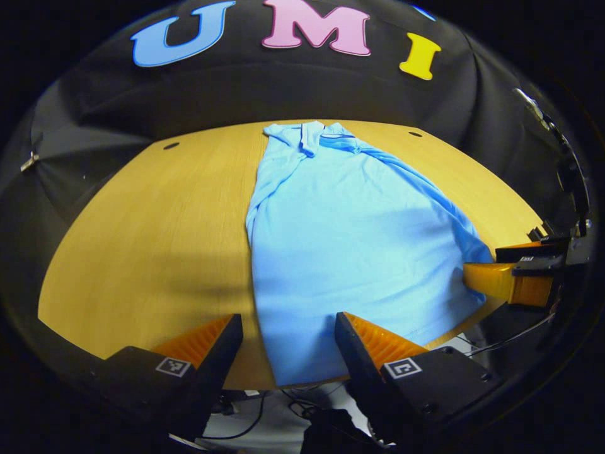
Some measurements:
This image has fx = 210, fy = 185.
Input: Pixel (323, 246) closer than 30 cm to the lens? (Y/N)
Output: Y
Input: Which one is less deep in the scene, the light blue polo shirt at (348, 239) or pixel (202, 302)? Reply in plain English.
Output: It's pixel (202, 302).
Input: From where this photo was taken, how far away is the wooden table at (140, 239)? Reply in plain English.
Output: 19.5 cm or so.
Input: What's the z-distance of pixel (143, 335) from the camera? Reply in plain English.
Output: Somewhere near 11.0 cm.
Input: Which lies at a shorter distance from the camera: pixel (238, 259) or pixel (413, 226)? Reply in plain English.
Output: Pixel (238, 259) is nearer.
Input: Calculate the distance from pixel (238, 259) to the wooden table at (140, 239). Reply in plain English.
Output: About 14.6 cm.
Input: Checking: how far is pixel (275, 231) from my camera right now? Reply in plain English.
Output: The depth is 20.8 cm.
